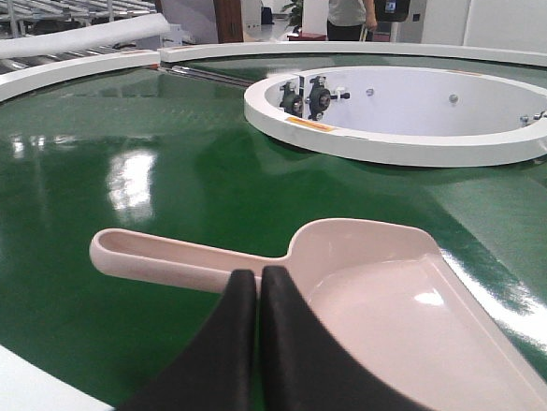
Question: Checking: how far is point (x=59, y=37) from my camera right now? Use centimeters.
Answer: 165.0 cm.

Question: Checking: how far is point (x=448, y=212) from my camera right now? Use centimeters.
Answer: 52.2 cm.

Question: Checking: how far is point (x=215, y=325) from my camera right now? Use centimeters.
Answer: 8.8 cm.

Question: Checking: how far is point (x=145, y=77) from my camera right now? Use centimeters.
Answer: 118.7 cm.

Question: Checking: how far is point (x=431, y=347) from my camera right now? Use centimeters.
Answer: 33.0 cm.

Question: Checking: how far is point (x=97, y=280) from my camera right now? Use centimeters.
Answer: 39.3 cm.

